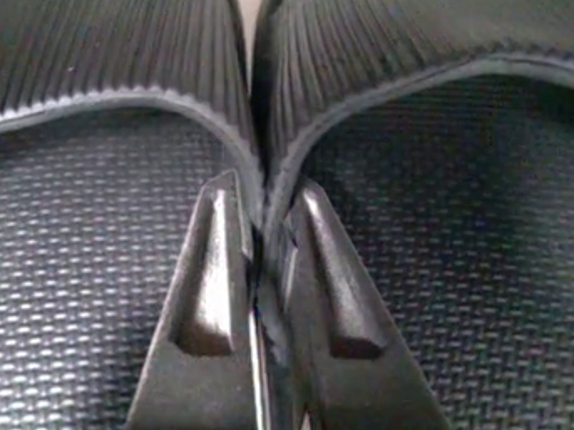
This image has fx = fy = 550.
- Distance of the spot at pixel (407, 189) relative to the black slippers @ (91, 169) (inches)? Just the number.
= 4.9
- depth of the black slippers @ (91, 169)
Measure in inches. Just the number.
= 8.1
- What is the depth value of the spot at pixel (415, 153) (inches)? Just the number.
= 8.9
